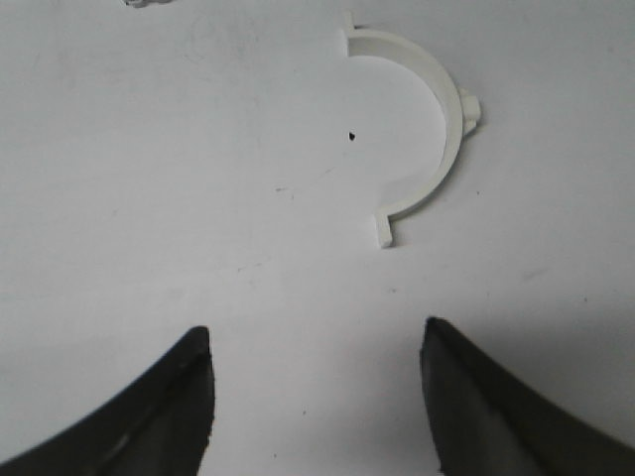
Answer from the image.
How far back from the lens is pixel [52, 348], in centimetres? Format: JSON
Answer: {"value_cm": 30.2}
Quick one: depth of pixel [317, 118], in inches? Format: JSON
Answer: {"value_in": 12.7}
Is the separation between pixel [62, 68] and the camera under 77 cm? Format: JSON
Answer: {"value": true}
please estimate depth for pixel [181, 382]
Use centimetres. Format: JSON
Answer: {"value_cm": 8.8}
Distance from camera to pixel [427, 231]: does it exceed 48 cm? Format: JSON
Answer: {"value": false}
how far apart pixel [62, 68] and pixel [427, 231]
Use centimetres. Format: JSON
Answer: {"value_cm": 27.3}
